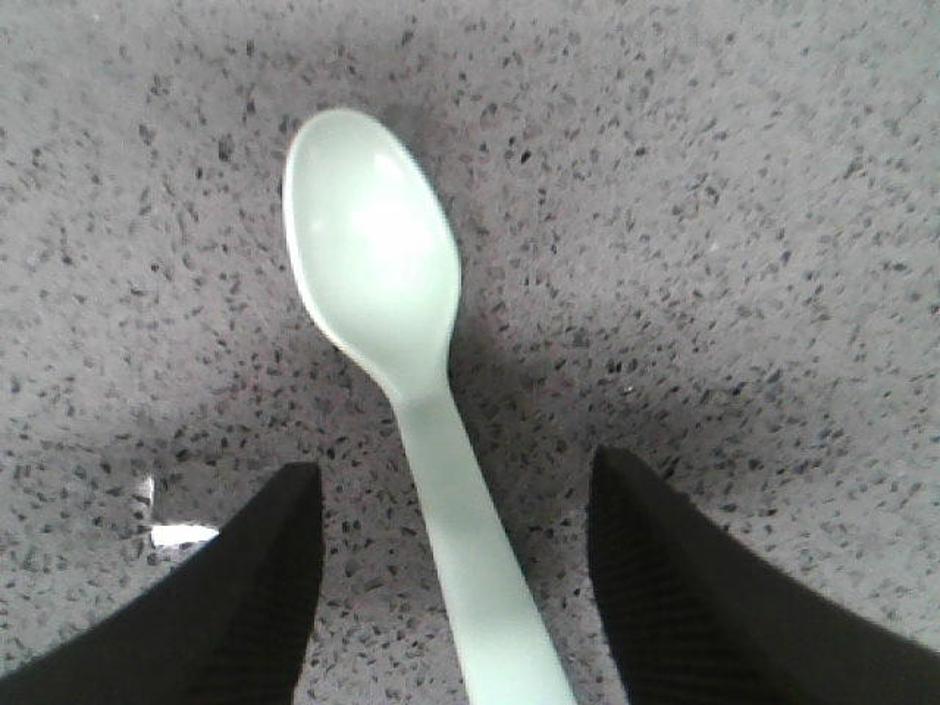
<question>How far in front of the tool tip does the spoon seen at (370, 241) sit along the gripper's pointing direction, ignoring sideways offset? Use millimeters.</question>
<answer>The spoon seen at (370, 241) is 42 millimeters ahead.</answer>
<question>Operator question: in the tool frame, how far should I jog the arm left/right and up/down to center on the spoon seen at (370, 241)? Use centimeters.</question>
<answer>Go 1.6 centimeters left and 3.3 centimeters up.</answer>
